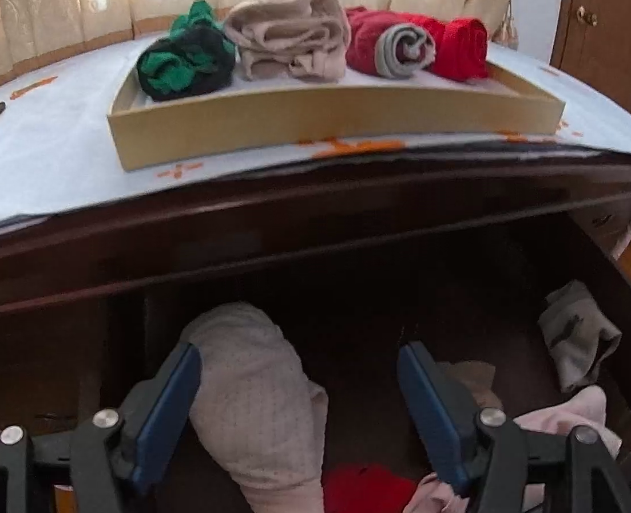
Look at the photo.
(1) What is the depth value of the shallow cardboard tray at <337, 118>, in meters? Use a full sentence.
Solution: The shallow cardboard tray at <337, 118> has a depth from the camera of 0.162 m.
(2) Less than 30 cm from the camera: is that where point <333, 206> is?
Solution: yes
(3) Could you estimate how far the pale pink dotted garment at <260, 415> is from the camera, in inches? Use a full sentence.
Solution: Looking through the camera, the pale pink dotted garment at <260, 415> is about 6.7 in away.
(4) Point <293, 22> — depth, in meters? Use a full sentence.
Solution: Seen from the camera, point <293, 22> lies at a depth of 0.202 m.
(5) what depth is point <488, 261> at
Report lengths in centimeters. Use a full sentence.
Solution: The estimated depth of point <488, 261> from the camera is 33.4 cm.
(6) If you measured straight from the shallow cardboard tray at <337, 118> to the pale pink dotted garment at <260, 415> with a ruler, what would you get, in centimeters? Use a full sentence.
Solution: Between the shallow cardboard tray at <337, 118> and the pale pink dotted garment at <260, 415>, the distance is 15.7 cm.
